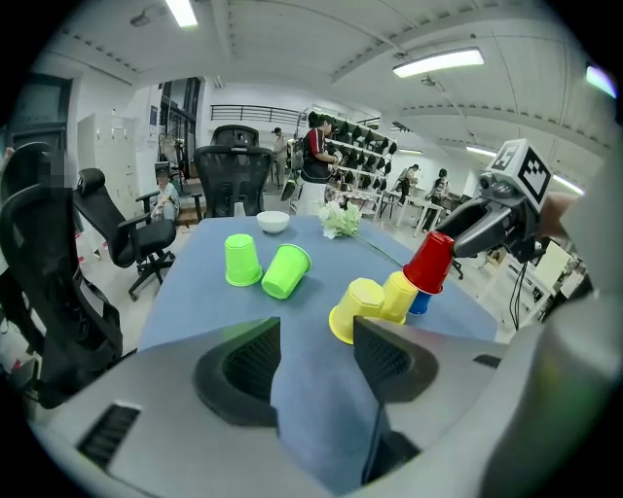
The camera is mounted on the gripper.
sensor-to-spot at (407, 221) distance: 377.6cm
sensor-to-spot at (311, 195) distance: 173.0cm
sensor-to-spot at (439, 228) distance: 20.4cm
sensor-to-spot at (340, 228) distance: 46.7cm
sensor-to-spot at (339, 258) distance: 37.9cm
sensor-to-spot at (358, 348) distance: 10.1cm
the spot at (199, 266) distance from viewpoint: 26.7cm
